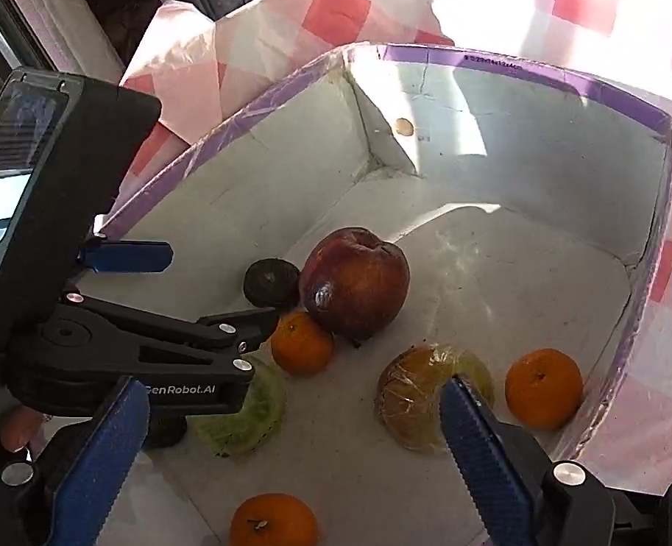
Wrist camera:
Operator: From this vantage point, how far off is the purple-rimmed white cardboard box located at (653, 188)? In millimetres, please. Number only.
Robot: 199
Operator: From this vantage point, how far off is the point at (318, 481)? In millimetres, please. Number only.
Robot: 234
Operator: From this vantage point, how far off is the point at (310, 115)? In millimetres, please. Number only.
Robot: 316
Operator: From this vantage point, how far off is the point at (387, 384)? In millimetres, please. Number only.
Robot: 233
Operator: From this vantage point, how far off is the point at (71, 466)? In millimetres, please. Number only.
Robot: 70
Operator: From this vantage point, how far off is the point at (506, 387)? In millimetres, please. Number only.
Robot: 219
